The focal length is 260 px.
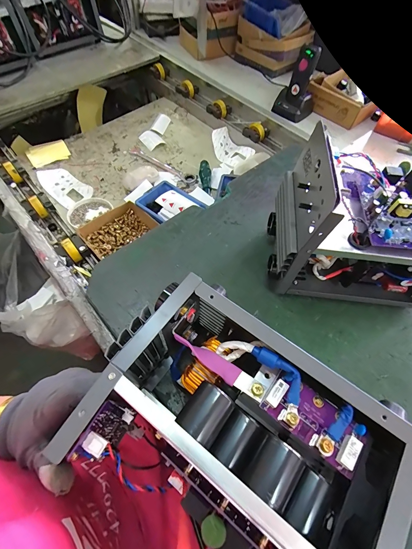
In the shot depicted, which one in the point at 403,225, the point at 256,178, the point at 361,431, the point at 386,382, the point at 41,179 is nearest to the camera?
the point at 361,431

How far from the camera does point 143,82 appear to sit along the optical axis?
40.21 inches

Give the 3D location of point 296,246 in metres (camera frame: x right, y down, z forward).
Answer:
(0.110, -0.034, 0.319)

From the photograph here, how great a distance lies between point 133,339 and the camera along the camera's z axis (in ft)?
0.743

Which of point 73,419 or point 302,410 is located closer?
point 73,419

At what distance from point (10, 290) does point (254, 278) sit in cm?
54.0

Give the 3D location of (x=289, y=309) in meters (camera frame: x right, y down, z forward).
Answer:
(0.130, 0.055, 0.408)

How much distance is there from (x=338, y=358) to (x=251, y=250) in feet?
0.707

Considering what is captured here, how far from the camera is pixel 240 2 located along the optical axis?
0.832 meters

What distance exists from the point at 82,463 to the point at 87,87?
3.469 ft

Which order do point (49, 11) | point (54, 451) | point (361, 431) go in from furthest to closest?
1. point (49, 11)
2. point (361, 431)
3. point (54, 451)

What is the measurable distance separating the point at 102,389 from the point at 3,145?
73.8 cm

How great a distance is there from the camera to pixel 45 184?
638 millimetres

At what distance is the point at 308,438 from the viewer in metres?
0.215

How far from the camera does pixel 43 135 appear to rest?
0.905m

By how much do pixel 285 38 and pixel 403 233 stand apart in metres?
0.735

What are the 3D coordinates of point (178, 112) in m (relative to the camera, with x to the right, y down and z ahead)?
(-0.087, -0.510, 0.825)

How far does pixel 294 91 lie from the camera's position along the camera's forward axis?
650 mm

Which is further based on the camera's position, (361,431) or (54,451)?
(361,431)

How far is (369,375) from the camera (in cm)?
36.0

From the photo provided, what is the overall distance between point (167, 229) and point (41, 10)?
85.4 cm

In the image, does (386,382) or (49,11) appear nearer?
(386,382)

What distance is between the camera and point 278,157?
1.916 feet
